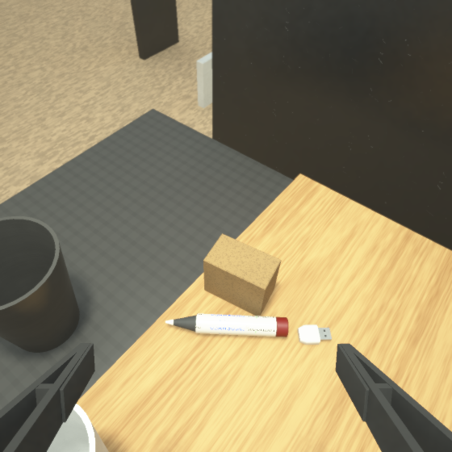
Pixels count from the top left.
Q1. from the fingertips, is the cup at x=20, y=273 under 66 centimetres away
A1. Yes.

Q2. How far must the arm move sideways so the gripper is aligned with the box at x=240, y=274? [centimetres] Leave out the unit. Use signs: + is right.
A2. 2.1

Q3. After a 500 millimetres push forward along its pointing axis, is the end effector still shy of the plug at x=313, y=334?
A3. No.

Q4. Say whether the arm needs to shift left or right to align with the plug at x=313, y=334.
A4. right

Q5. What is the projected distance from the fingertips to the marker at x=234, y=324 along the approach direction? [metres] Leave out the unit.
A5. 0.202

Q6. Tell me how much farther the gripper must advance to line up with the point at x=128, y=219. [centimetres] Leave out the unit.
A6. 32.4

